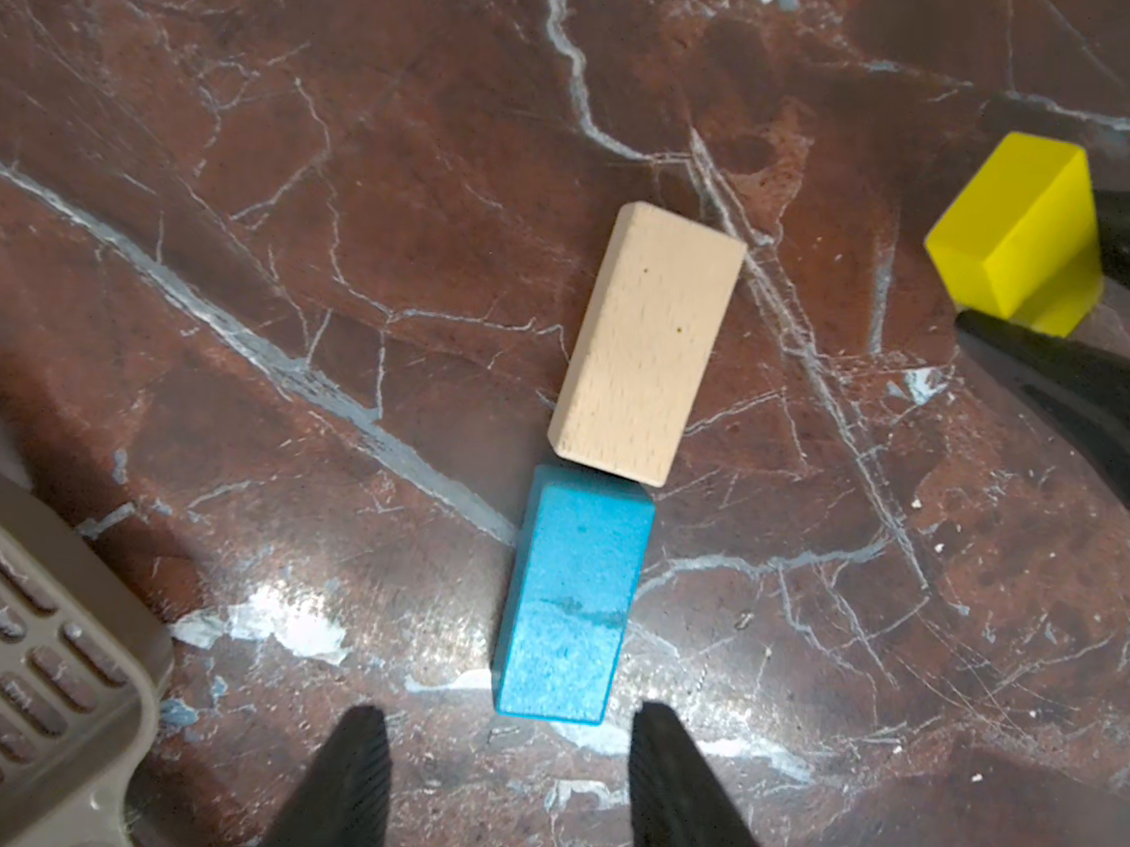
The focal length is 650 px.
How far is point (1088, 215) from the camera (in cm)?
12.5
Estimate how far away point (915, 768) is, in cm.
20.2
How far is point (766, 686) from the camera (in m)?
0.191
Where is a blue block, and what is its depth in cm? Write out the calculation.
Position in the image: (587, 511)
Endpoints: (545, 718), (599, 472)
Size in the image = √((599 − 545)² + (718 − 472)²) = 252 px
Actual size ≈ 6.2 cm
Distance = focal length × actual size / size in the image = 650 × 6.2 / 252 = 16.0 cm
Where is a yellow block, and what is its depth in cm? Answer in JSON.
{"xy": [1012, 246], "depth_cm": 11.9}
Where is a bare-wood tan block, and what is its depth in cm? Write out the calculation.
Position in the image: (671, 262)
Endpoints: (583, 323), (706, 365)
Size in the image = √((706 − 583)² + (365 − 323)²) = 130 px
Actual size ≈ 3.1 cm
Distance = focal length × actual size / size in the image = 650 × 3.1 / 130 = 15.5 cm
